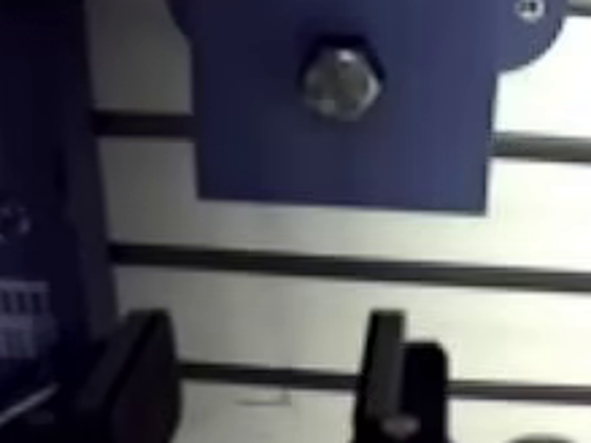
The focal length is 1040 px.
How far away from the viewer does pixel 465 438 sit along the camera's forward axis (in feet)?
1.265

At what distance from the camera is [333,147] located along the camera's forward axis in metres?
0.254

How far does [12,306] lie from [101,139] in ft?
0.254

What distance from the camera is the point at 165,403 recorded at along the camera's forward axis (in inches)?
6.77

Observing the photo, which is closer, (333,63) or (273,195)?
(333,63)

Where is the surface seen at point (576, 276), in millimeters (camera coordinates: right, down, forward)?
(97, 19, 351)

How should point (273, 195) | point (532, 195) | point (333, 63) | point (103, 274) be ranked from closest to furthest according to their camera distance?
1. point (333, 63)
2. point (273, 195)
3. point (532, 195)
4. point (103, 274)

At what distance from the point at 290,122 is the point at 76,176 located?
102mm

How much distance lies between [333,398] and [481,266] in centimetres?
7.8

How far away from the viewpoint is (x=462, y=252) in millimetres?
345

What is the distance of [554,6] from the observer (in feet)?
0.943

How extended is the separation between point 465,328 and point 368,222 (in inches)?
2.13

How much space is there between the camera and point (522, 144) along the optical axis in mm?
327

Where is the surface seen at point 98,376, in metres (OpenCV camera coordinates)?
(-0.030, 0.023, 0.152)

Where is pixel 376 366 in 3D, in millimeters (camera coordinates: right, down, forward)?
(12, 21, 152)

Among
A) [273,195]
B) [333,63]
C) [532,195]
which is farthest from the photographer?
[532,195]

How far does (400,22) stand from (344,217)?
11.8 centimetres

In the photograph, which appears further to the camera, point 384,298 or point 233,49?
point 384,298

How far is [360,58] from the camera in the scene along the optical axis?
234 mm

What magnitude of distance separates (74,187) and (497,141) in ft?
0.448

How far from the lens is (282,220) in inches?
13.69

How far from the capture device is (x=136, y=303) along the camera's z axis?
1.225 feet

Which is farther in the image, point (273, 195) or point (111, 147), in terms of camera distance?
point (111, 147)
